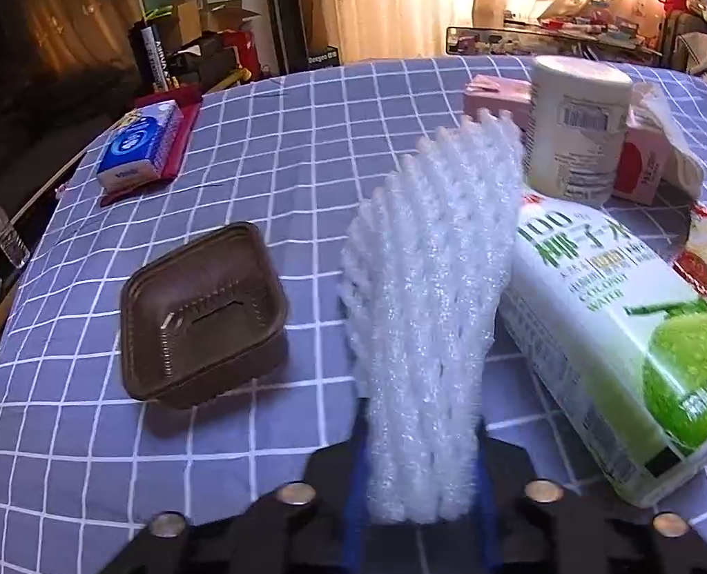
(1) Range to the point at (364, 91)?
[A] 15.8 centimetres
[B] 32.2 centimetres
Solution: B
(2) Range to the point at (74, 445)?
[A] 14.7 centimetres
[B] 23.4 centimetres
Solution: A
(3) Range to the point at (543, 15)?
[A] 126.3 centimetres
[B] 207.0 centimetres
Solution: B
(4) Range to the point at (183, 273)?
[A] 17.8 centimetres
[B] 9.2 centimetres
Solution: A
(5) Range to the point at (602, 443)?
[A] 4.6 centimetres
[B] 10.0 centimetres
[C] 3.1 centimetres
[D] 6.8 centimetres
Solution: B
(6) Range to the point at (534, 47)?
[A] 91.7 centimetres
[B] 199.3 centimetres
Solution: B
